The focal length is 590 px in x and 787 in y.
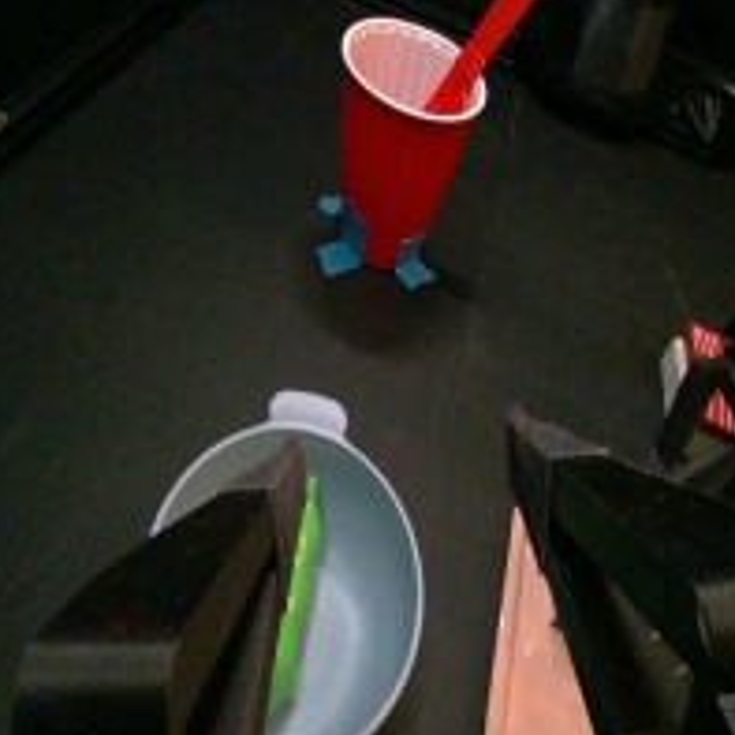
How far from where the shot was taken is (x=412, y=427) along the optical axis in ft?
1.176

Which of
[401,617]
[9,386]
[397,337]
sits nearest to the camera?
[401,617]

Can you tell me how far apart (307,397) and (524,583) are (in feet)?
0.459

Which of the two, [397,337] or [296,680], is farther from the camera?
[397,337]

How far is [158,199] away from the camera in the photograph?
0.418m

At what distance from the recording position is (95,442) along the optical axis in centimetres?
31.6

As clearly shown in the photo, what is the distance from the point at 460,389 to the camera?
380 millimetres

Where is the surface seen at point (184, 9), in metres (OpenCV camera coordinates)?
(-0.172, -0.253, 0.555)

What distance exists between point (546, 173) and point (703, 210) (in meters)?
0.165

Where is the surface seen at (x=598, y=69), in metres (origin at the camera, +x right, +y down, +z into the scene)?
(0.235, -0.227, 0.578)

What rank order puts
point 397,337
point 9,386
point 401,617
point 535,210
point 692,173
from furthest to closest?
point 692,173
point 535,210
point 397,337
point 9,386
point 401,617

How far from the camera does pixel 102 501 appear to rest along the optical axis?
30.1cm

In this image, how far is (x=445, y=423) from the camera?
0.365 meters

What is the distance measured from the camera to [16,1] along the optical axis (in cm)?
41.1

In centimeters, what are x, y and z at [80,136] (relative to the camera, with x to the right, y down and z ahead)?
(-21.0, -12.8, 43.7)

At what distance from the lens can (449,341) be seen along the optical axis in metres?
0.400

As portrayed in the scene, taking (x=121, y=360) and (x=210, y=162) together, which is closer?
(x=121, y=360)

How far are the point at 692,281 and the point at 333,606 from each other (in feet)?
1.267

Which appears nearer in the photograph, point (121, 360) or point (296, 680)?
point (296, 680)

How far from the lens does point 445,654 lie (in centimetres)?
29.2

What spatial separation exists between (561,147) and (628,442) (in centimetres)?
26.5

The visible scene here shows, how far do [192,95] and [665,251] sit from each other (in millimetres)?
420

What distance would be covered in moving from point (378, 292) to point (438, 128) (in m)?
0.100
